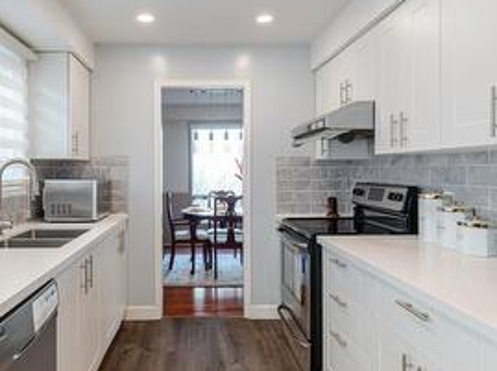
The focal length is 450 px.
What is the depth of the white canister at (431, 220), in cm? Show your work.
Opposite edges: (431, 192), (430, 242)
Physical size ≈ 26.8 cm
Size in the image = √((431 - 430)² + (242 - 192)²) = 50 px
Distance = focal length × physical size / size in the image = 450 × 26.8 / 50 = 241.2 cm
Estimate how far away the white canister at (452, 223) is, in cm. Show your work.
Opposite edges: (454, 205), (454, 248)
Physical size ≈ 20.9 cm
Size in the image = 248 - 205 = 43 px
Distance = focal length × physical size / size in the image = 450 × 20.9 / 43 = 218.7 cm
